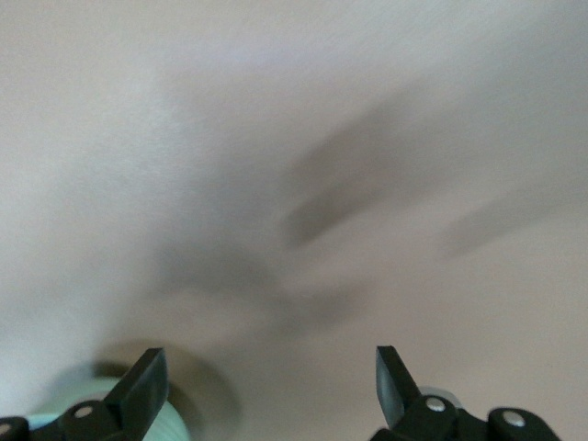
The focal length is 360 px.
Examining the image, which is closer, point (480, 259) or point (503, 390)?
point (480, 259)

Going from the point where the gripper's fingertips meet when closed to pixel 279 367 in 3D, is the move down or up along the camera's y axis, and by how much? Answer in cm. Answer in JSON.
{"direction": "down", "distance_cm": 4.7}

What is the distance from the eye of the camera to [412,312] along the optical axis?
0.221 meters

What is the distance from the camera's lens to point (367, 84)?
167mm

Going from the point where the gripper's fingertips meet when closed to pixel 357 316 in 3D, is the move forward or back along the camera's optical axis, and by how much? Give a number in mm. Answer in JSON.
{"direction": "forward", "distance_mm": 65}

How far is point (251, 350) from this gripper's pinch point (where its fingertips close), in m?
0.099

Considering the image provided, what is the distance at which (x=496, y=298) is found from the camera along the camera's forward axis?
20.8 centimetres

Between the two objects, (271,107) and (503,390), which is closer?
(271,107)

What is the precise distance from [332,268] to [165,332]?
5.32 inches

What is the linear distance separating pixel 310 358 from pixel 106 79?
0.701 feet

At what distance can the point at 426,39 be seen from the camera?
0.155 metres

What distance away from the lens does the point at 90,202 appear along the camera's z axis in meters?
0.218

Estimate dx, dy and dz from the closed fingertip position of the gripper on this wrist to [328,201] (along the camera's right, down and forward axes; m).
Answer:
(0.028, -0.071, 0.033)

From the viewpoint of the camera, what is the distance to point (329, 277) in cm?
21.9

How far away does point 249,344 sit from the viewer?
25.3 cm

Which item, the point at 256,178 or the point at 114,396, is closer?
the point at 114,396

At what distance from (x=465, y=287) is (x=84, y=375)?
0.302 m

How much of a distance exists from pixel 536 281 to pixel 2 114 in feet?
1.039

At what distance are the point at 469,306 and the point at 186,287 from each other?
0.589 feet

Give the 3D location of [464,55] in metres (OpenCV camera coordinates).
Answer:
(0.075, -0.074, 0.156)

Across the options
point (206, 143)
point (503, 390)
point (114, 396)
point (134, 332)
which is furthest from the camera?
point (134, 332)

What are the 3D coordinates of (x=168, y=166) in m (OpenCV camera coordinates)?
(-0.072, -0.031, 0.200)

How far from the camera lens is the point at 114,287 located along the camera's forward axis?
246mm

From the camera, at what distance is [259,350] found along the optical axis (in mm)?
254

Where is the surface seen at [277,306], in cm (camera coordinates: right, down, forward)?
(-1.2, 5.6, 23.4)

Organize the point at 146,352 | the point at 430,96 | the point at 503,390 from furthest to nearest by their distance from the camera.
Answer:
the point at 503,390 > the point at 430,96 > the point at 146,352

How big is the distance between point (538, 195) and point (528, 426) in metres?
0.127
